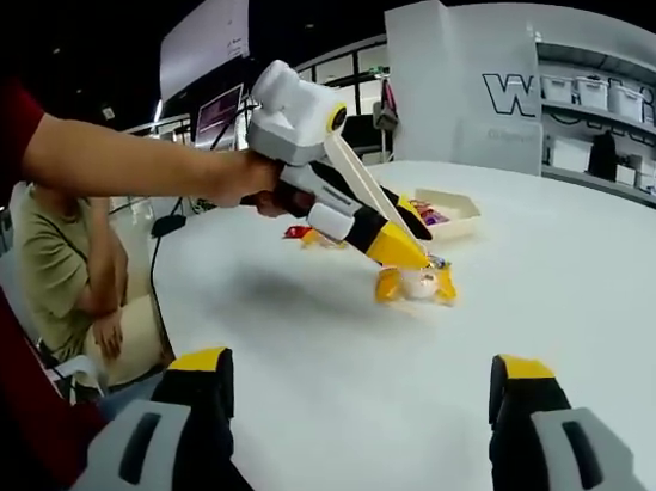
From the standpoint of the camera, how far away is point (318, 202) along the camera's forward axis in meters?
0.180

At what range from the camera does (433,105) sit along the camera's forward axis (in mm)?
2201

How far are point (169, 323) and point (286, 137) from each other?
0.725 ft

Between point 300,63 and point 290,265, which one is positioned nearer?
point 290,265

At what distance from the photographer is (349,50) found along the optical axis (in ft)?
9.949

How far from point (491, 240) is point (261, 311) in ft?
1.037

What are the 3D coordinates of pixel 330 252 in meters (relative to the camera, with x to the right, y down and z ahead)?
(0.003, 0.010, 0.335)

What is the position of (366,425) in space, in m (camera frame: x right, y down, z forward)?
(0.019, 0.106, 0.120)

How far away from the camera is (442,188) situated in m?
0.603

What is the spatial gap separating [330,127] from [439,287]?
0.170 metres

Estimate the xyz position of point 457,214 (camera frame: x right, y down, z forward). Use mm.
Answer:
(221, -54, 394)

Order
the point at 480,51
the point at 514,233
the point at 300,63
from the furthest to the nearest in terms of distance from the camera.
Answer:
the point at 300,63 > the point at 480,51 > the point at 514,233

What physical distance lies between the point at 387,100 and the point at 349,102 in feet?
4.713

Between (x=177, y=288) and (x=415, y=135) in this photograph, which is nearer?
(x=177, y=288)

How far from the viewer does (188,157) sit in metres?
0.207

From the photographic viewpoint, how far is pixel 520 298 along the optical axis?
0.190 m

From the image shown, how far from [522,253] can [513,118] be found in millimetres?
2511

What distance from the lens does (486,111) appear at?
192.8 cm

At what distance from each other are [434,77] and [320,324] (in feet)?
9.286

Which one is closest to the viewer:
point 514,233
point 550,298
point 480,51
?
point 550,298

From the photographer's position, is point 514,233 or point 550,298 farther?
point 514,233

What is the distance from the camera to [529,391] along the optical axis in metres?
0.056

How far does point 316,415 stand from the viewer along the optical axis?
0.131 m
